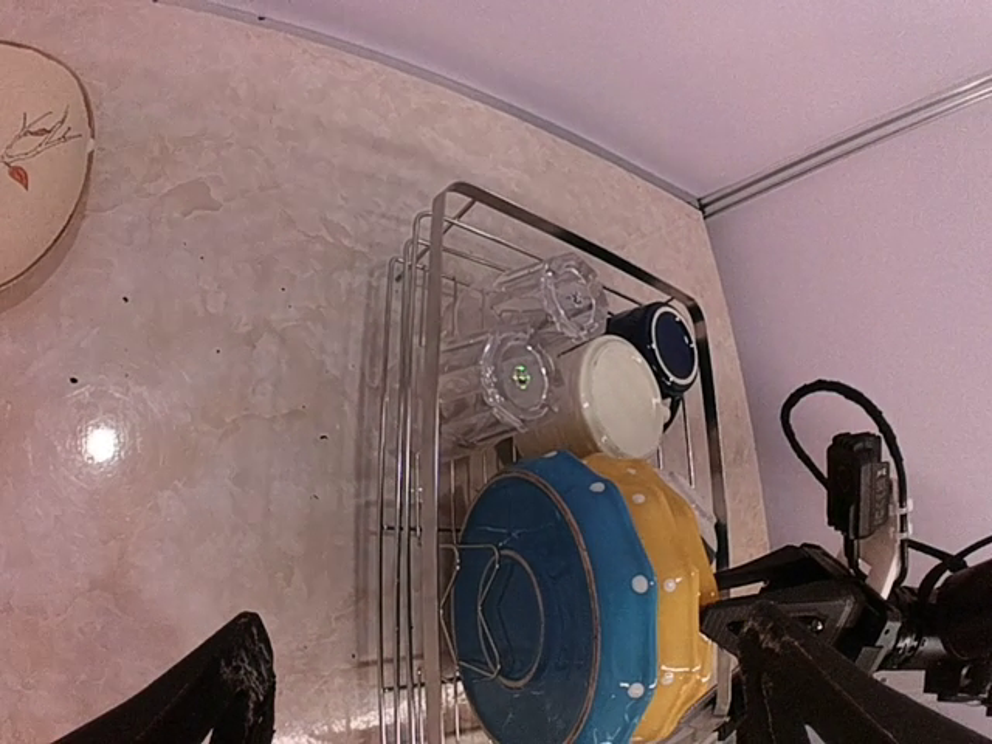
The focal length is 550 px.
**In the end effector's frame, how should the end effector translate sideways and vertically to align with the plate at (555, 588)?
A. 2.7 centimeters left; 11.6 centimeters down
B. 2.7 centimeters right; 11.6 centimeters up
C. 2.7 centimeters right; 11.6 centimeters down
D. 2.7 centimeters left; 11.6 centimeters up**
C. 2.7 centimeters right; 11.6 centimeters down

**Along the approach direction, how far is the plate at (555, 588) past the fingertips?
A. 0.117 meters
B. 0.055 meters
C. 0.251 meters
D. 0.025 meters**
A. 0.117 meters

